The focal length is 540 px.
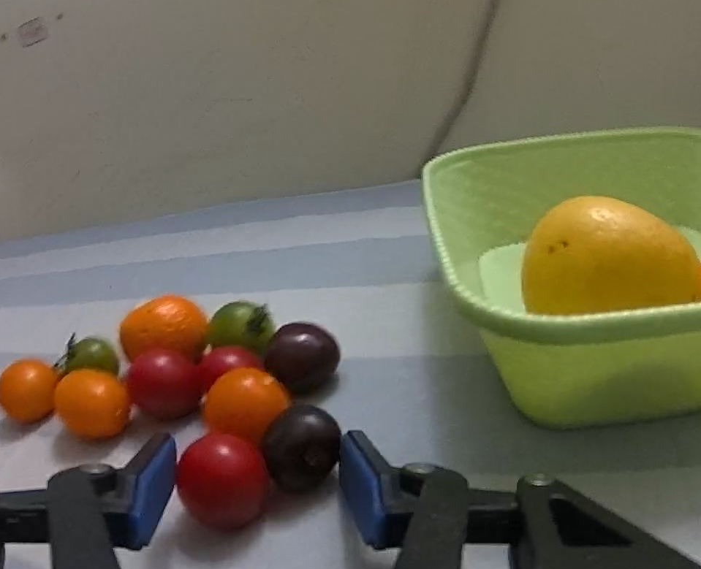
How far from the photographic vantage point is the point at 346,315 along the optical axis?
26.0 centimetres

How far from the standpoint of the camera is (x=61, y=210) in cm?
52.7

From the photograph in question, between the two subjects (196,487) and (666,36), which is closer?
(196,487)

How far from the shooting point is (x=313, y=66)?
42.5 centimetres

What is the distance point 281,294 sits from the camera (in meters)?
0.291

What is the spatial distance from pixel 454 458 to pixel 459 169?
0.160 metres

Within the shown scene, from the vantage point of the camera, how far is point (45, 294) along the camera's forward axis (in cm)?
36.7

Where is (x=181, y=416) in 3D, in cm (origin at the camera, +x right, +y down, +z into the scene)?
(-6.7, 5.3, 20.7)

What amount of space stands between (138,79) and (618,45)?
1.372 feet

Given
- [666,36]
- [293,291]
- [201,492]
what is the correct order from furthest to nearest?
[666,36] > [293,291] > [201,492]

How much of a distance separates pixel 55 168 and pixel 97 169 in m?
0.054

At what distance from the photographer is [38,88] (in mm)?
457

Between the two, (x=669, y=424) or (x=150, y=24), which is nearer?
(x=669, y=424)

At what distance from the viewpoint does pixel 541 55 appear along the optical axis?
1.288ft

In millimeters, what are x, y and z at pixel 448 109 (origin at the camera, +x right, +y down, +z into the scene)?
(84, -144, 429)

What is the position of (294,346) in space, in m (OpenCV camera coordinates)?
(-0.021, 0.024, 0.205)

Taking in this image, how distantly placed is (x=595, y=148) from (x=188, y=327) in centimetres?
23.2

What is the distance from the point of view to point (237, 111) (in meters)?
0.453

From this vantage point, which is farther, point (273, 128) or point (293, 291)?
point (273, 128)

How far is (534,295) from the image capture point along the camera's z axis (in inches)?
6.56

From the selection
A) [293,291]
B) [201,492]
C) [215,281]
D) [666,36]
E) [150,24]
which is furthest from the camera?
[150,24]

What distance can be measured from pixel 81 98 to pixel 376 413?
1.438 ft

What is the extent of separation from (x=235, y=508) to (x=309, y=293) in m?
0.155
